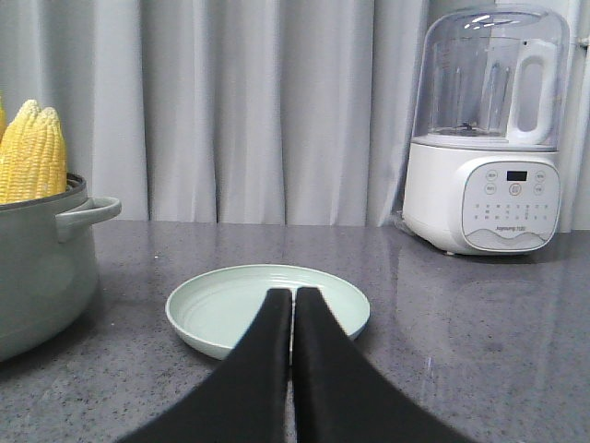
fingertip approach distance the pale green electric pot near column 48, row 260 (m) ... 0.232
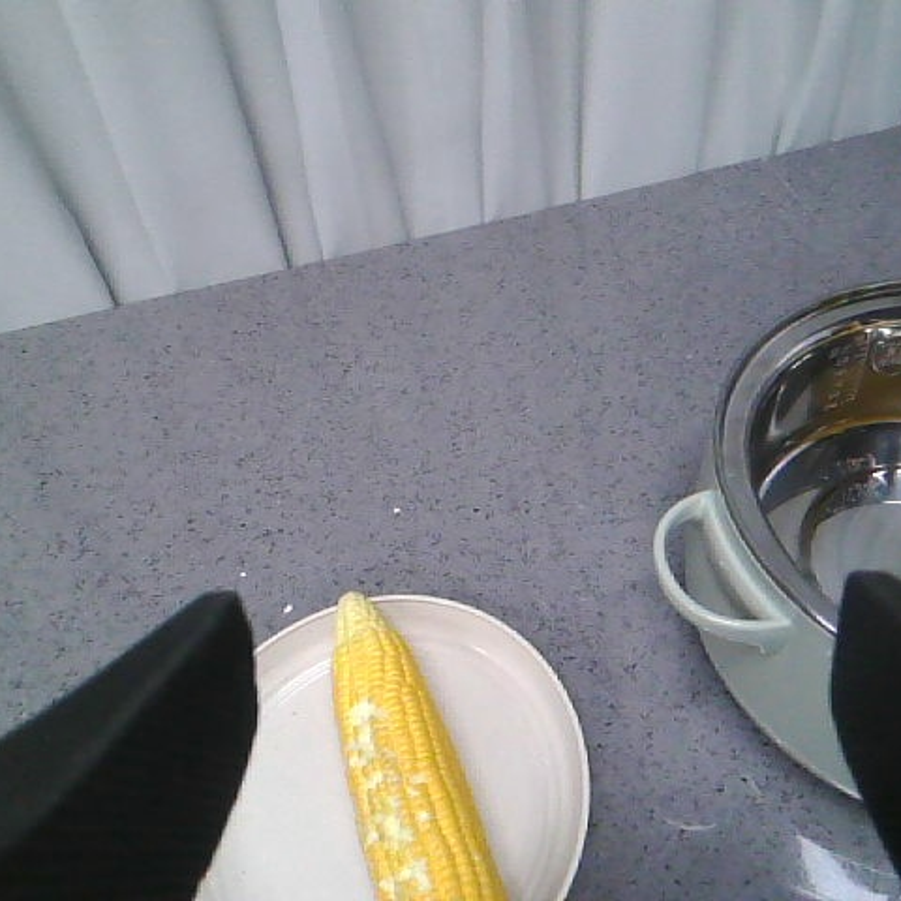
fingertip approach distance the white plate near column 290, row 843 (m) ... 0.227
